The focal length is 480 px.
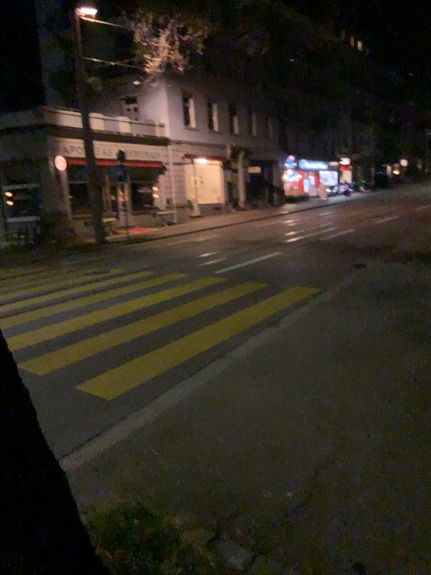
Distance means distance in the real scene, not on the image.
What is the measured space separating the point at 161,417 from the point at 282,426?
0.97 meters

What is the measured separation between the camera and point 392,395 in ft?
12.1

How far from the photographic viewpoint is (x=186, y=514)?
7.64 feet

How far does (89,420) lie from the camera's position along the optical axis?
3.93 m

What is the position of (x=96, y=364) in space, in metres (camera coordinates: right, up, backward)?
(-1.22, -0.86, -4.98)

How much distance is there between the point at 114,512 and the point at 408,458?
170 cm

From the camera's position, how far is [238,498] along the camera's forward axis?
97.6 inches

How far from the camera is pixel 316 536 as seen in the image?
2.15m

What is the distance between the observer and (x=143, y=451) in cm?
308

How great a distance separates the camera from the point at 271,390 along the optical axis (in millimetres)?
4074

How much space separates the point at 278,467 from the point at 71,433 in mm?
1723

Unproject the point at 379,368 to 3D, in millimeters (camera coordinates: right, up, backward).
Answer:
(1480, -782, -4312)

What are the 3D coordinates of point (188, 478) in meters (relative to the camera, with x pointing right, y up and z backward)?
(-0.15, -1.11, -2.71)

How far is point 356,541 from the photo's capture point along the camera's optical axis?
2107 mm

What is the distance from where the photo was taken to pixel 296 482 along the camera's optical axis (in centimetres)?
260
